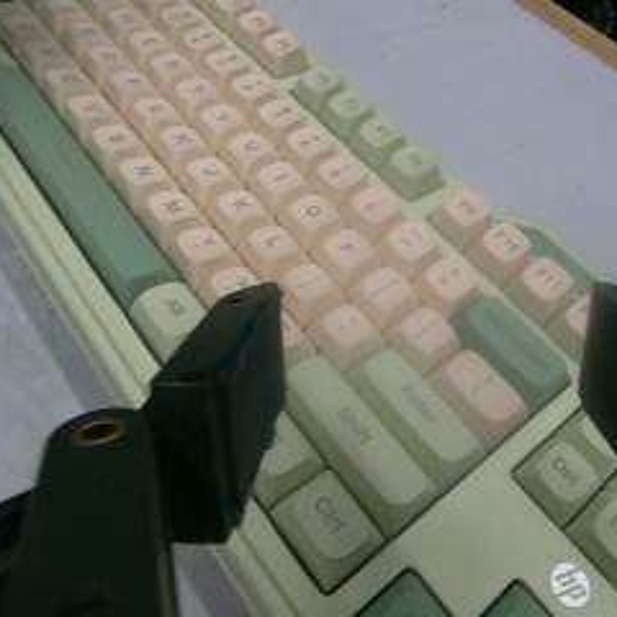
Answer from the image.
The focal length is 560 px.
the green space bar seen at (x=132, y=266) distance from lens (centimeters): 16.0
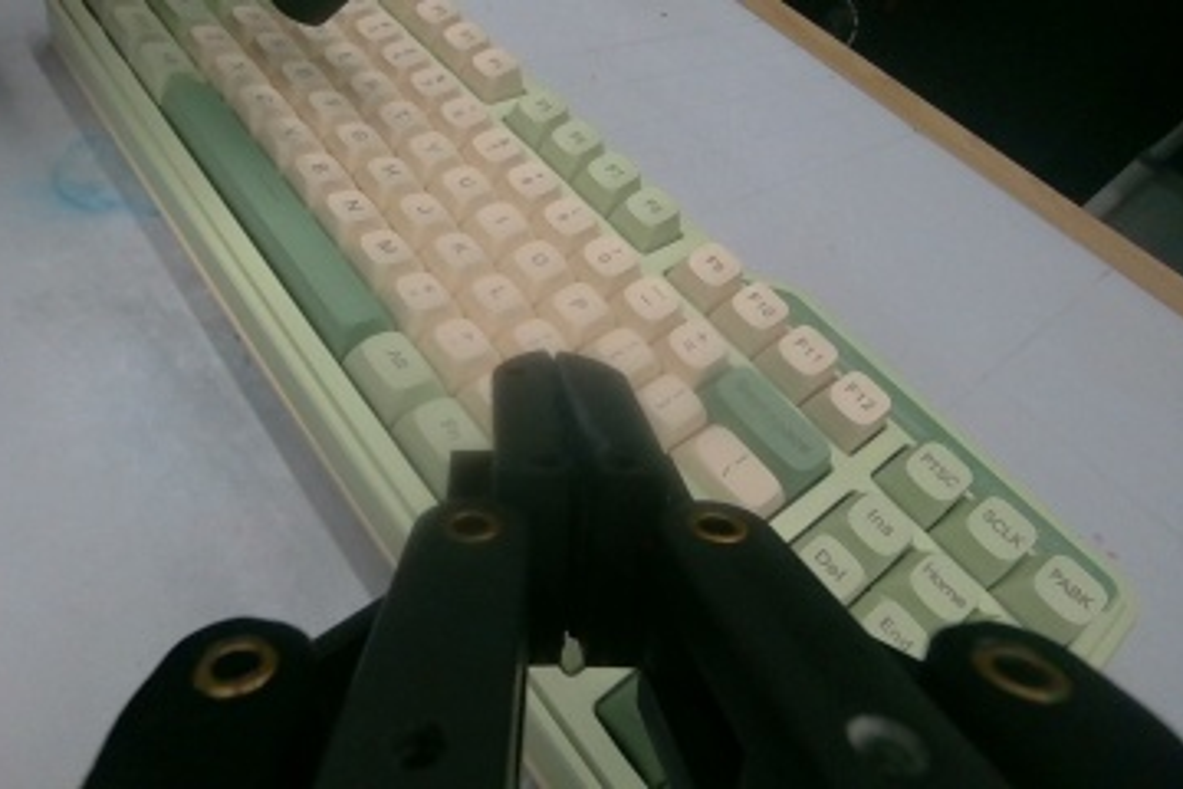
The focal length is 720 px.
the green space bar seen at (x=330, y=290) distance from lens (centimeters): 18.9
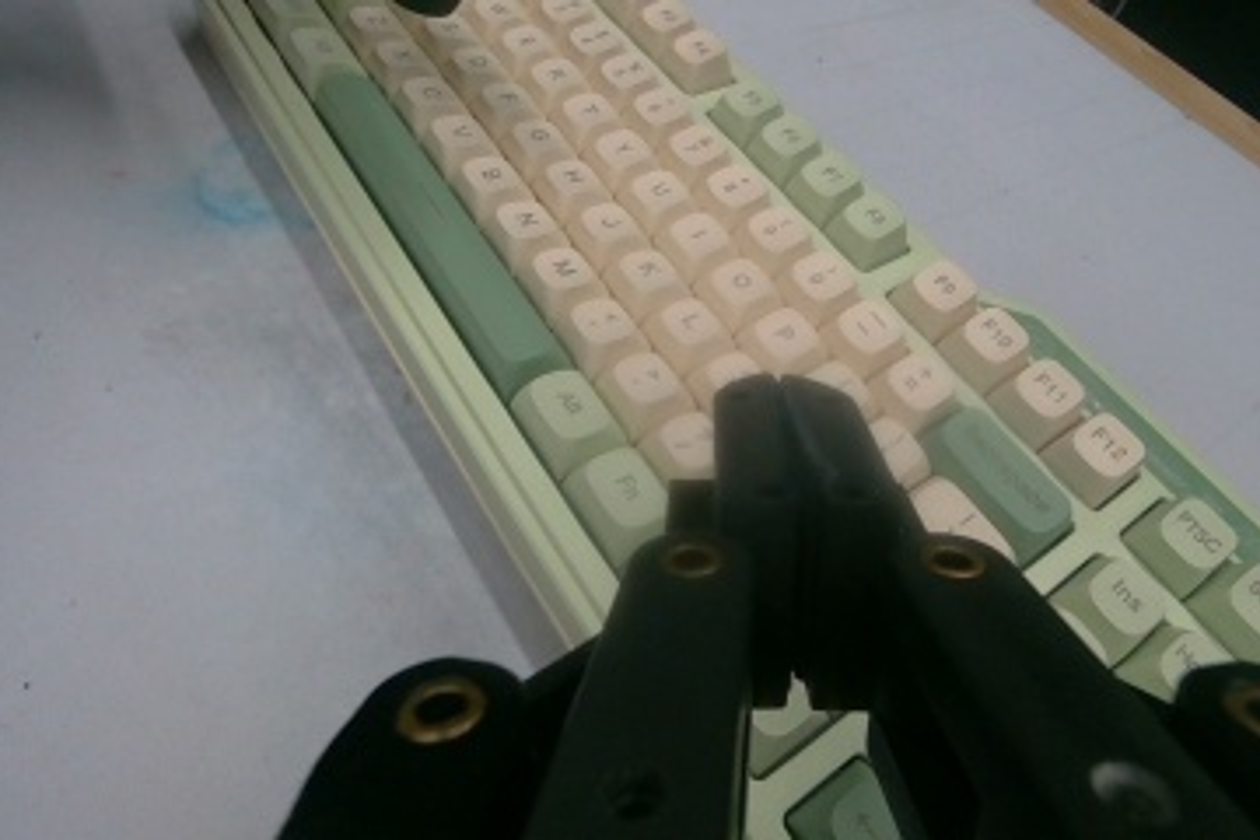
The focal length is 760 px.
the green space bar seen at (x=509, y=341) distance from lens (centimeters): 17.2
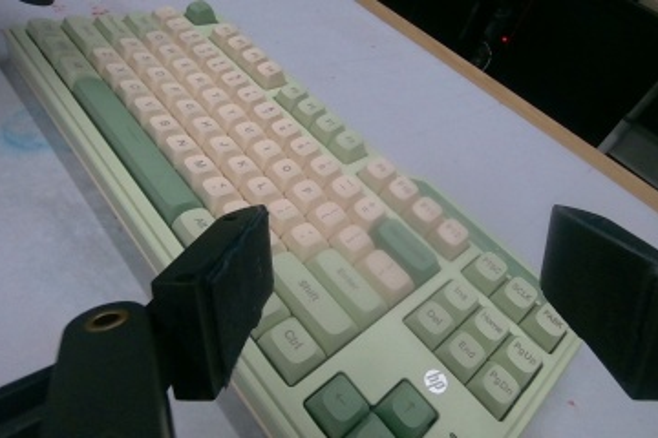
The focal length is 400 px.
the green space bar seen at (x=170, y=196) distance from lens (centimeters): 18.7
